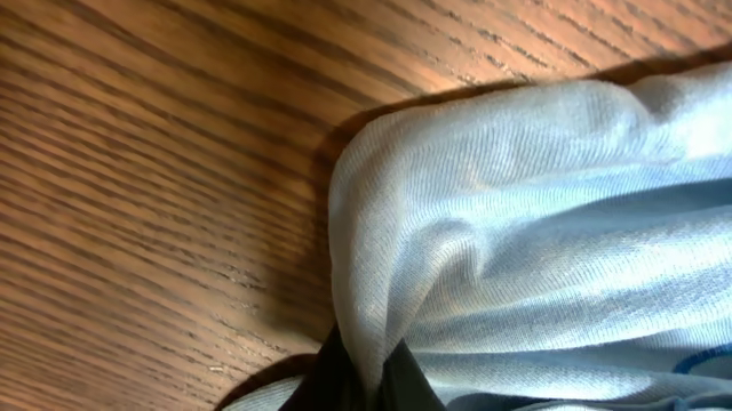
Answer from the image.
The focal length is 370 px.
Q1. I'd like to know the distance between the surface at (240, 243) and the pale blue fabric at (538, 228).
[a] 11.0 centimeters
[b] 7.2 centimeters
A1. [b] 7.2 centimeters

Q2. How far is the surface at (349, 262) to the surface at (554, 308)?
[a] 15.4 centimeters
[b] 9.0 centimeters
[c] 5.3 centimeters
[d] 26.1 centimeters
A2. [c] 5.3 centimeters

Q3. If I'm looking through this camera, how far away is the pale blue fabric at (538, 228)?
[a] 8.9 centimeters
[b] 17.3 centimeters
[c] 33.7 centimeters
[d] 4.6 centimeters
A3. [a] 8.9 centimeters

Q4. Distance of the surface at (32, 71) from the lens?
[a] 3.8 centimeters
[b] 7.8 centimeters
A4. [b] 7.8 centimeters

